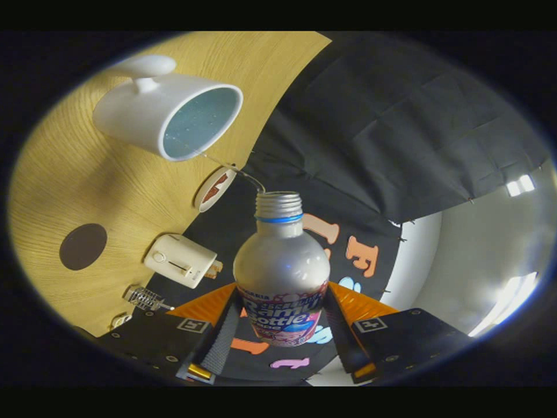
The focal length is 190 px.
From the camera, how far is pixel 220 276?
2.343 ft

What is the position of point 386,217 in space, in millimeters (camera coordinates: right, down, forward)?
(675, 54, 1050)

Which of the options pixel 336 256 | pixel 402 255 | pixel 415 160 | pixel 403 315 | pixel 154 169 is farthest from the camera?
pixel 402 255

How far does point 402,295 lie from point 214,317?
2.014 m

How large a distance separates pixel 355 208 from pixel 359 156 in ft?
1.300

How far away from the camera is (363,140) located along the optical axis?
67.6 centimetres

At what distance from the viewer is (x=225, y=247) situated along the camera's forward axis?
0.765 metres

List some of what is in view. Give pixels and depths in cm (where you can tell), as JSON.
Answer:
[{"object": "dark round coaster", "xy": [82, 247]}, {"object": "thin stream", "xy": [226, 164], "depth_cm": 54.4}, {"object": "white cup", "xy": [165, 113], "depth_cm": 6.1}, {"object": "wooden table", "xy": [75, 180]}, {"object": "silver bottle", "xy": [281, 272], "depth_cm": 10.0}]

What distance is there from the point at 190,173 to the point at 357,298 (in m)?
0.393

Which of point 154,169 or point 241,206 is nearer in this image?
point 154,169

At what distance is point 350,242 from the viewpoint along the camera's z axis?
0.992 m

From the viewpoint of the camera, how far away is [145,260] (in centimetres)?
37.3

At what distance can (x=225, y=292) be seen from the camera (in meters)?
0.120

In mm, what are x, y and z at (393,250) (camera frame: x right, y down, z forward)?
(787, 317, 1104)

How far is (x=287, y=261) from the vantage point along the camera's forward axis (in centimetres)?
10.2

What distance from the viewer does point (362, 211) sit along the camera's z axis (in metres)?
1.053

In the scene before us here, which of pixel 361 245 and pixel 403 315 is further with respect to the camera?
pixel 361 245

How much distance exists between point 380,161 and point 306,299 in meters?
0.825
